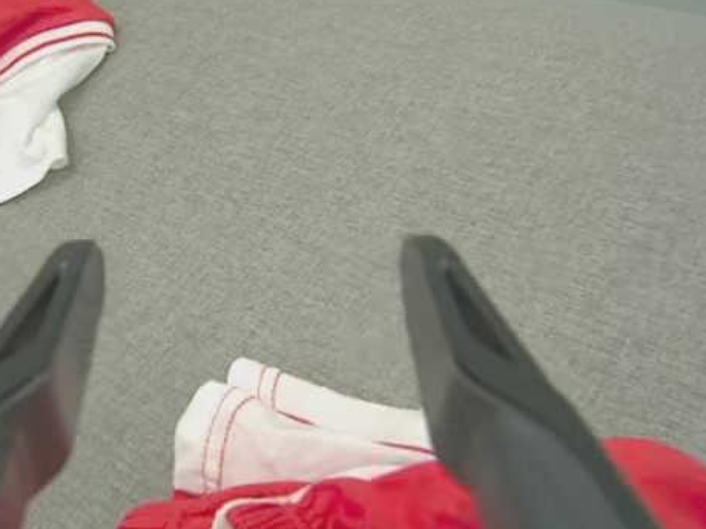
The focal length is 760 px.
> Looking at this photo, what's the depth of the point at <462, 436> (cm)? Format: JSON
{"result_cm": 8.9}
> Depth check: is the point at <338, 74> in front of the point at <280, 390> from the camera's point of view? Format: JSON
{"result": false}
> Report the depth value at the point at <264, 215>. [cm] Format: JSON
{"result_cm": 28.1}
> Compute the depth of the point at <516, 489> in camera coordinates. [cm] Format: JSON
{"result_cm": 7.8}
